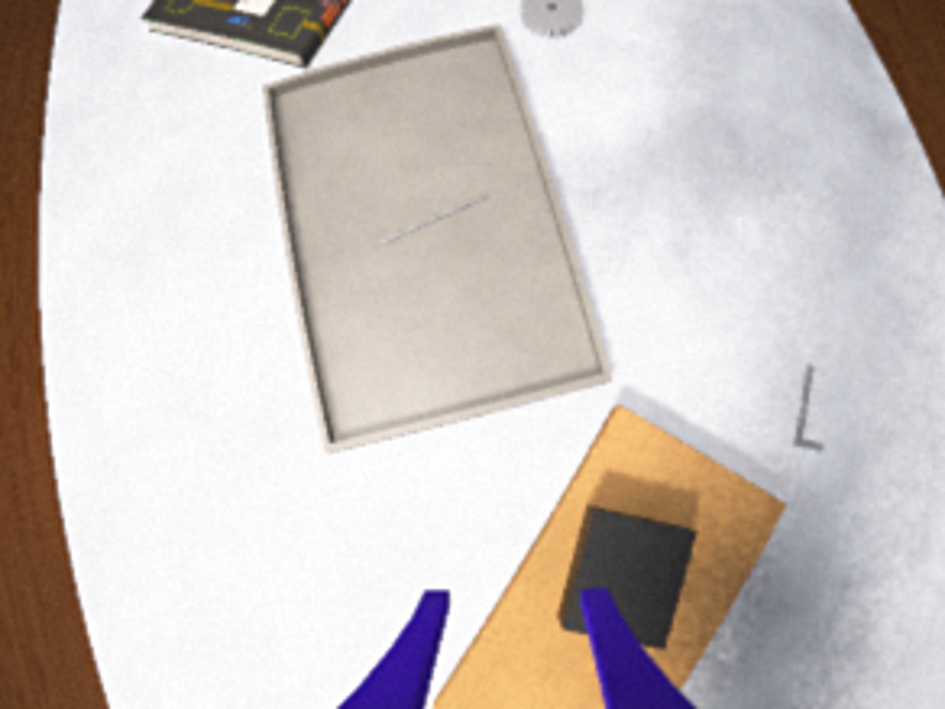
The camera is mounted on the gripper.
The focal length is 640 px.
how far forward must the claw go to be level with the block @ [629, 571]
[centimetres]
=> The block @ [629, 571]: 15.1 cm.
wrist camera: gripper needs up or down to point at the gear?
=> Up, as the camera sees it.
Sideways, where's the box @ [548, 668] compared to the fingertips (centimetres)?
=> Estimate: 1.8 cm to the right.
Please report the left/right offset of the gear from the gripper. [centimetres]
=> My estimate is 2.5 cm to the right.
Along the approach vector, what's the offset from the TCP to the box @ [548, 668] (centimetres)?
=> 17.0 cm in the pointing direction.
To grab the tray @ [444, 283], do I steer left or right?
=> Left for the tray.
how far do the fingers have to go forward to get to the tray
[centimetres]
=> It's 23.3 cm.
